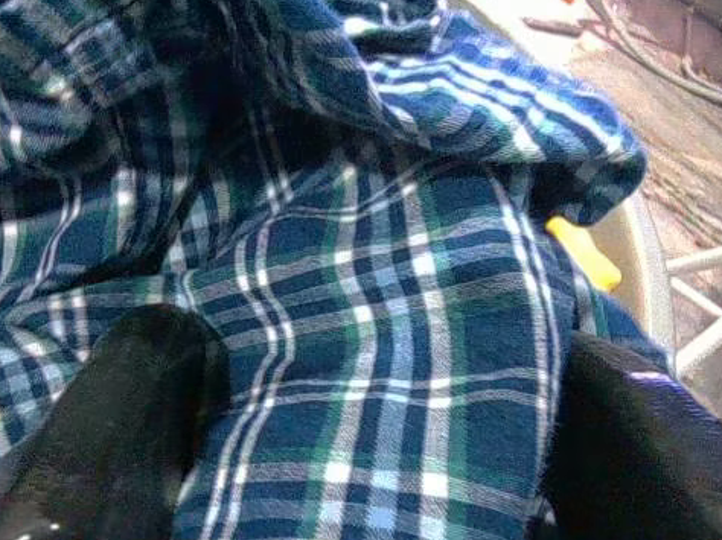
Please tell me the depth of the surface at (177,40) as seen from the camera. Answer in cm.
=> 9.6 cm
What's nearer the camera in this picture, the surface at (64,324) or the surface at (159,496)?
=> the surface at (159,496)
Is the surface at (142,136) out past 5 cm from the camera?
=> yes
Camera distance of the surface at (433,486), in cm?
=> 6.9 cm
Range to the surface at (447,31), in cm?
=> 10.3 cm
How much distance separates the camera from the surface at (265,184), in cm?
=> 10.9 cm
